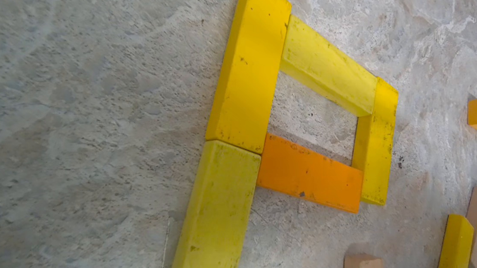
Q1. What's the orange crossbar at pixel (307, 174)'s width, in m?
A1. Maybe 0.027 m.

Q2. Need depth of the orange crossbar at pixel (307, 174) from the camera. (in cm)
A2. About 17.0 cm from the camera.

